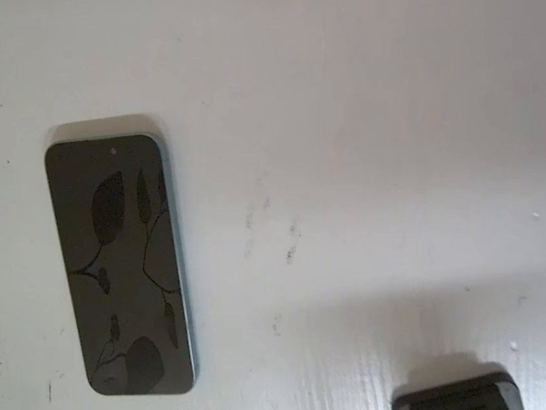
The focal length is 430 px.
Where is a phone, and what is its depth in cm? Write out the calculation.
Location: (110, 182)
Endpoints: (101, 138), (148, 393)
Size in the image = sqrt((148 - 101)^2 + (393 - 138)^2) = 259 px
Actual size ≈ 14.5 cm
Distance = focal length * actual size / size in the image = 430 * 14.5 / 259 = 24.1 cm
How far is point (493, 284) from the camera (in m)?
0.236
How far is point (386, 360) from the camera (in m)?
0.251
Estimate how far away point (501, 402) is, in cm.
23.2
